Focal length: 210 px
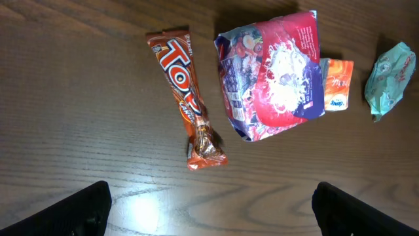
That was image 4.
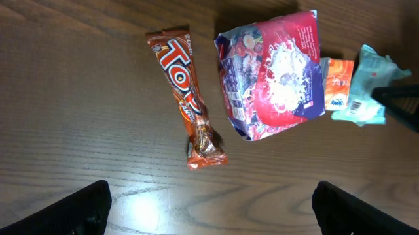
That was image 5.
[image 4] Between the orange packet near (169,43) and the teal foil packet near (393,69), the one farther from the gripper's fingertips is the teal foil packet.
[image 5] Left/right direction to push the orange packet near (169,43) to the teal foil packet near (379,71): right.
